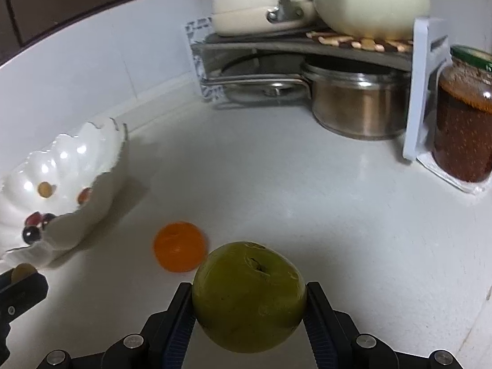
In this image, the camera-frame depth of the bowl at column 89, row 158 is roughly 380 mm.
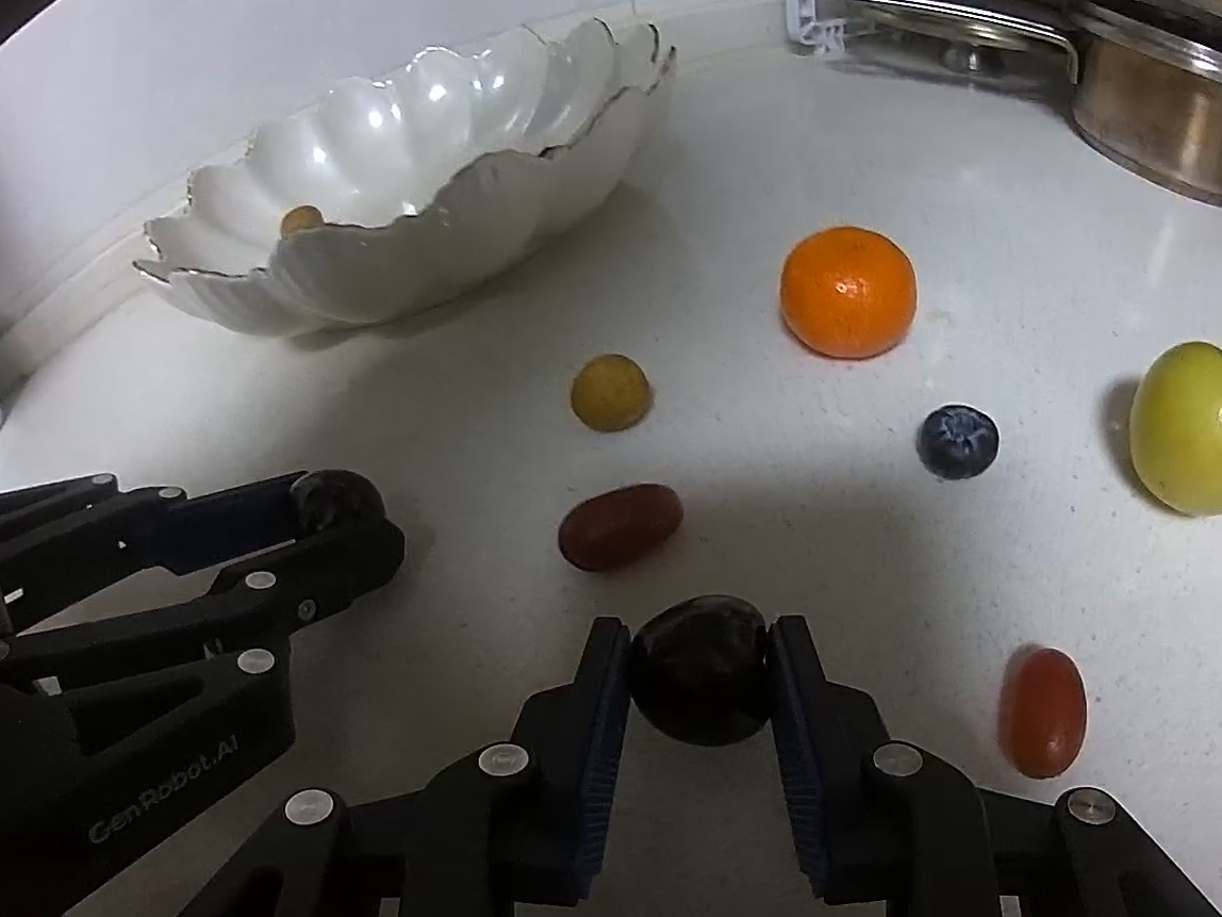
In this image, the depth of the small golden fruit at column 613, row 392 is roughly 186 mm.
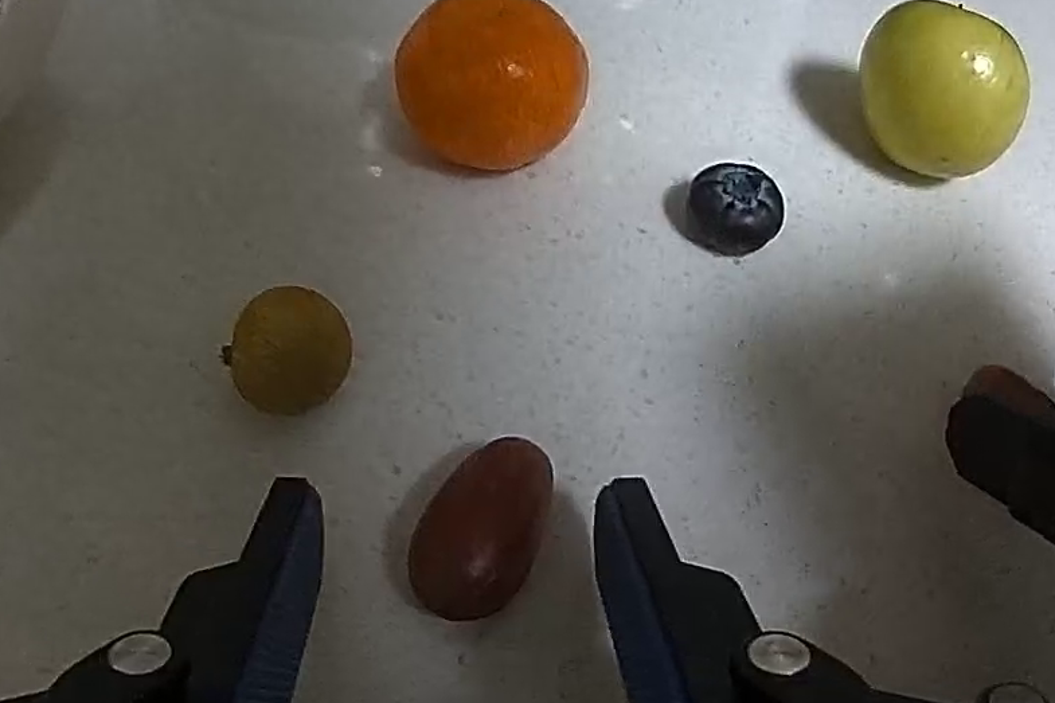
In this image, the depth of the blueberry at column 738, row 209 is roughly 169 mm.
